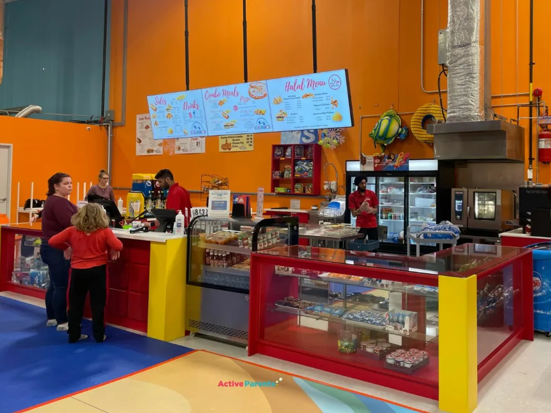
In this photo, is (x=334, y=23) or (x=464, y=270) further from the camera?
(x=334, y=23)

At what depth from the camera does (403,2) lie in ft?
26.9

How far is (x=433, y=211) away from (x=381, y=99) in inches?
88.6

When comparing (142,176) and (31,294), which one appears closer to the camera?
(31,294)

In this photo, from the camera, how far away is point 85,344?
4155 millimetres

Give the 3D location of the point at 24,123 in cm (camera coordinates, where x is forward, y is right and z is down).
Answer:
(1071, -572, -190)

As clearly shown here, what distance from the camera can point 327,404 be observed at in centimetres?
303

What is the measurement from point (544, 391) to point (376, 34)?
22.4 ft

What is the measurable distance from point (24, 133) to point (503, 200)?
9956mm

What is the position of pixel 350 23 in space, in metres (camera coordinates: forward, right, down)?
(8.76, 1.39, -3.41)

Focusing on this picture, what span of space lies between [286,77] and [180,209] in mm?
2449

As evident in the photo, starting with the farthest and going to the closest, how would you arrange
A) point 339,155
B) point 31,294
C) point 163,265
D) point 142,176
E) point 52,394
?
point 339,155 → point 142,176 → point 31,294 → point 163,265 → point 52,394

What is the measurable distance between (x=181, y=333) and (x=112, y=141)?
9.07 m

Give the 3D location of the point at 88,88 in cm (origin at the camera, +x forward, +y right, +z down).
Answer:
(1236, -491, -311)

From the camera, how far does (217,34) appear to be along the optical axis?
410 inches

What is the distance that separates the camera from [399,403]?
3049 millimetres

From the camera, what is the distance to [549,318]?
448 centimetres

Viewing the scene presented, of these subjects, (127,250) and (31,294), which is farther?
(31,294)

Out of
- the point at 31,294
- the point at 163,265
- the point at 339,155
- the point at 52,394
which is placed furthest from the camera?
the point at 339,155

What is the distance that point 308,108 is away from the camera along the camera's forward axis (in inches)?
260

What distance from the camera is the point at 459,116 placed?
6035 millimetres

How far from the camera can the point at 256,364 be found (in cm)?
373

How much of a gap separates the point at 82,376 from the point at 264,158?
6765 millimetres
